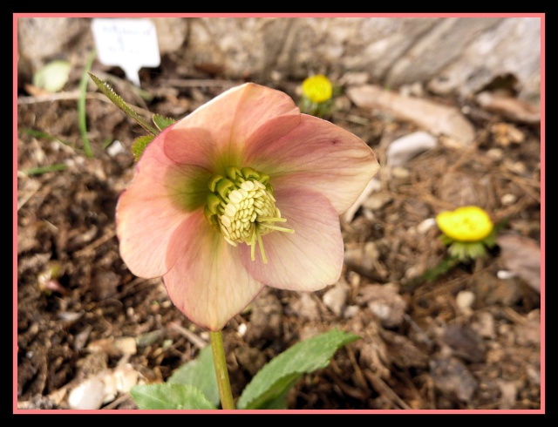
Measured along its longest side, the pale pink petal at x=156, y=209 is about 0.034 m.
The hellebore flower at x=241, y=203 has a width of 0.064 m.
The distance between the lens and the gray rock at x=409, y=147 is 0.342 m.
